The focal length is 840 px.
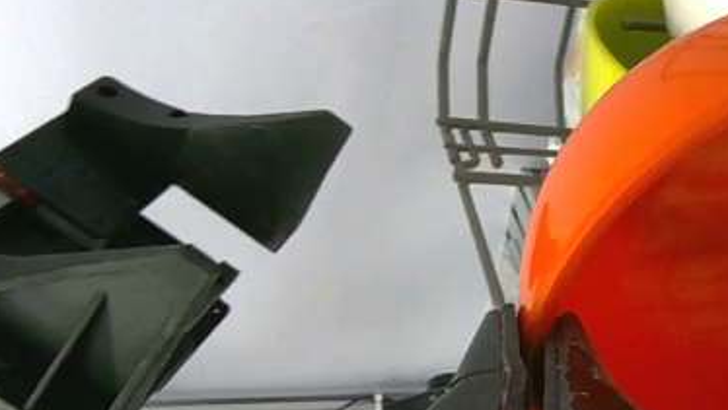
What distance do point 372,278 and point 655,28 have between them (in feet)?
2.049

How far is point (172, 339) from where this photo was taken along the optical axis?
10.27 inches

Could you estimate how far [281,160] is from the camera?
1.090ft

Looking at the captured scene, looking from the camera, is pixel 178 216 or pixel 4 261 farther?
pixel 178 216

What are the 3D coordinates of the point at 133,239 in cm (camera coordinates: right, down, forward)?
(-8.7, 1.4, 35.3)

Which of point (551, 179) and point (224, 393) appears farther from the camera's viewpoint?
point (224, 393)

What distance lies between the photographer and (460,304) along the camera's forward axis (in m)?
0.887

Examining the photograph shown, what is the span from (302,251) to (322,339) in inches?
4.52

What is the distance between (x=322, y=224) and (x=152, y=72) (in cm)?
20.2

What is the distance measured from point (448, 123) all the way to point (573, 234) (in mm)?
292

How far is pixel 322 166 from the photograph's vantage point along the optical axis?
1.073 ft

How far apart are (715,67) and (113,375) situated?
0.711 ft

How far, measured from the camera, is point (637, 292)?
174mm

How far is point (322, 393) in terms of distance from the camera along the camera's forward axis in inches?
37.19

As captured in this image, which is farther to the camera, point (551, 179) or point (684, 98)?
point (551, 179)

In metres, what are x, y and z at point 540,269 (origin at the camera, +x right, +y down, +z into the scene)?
(0.027, 0.010, 0.125)

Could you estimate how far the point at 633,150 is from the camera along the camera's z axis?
113mm

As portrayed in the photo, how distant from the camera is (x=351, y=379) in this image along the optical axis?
36.96 inches

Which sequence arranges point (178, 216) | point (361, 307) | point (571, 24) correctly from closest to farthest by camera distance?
1. point (571, 24)
2. point (178, 216)
3. point (361, 307)

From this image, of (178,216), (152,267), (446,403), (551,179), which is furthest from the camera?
(178,216)

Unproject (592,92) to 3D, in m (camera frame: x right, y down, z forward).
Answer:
(0.071, -0.035, 0.255)

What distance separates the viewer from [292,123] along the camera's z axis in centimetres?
32.0
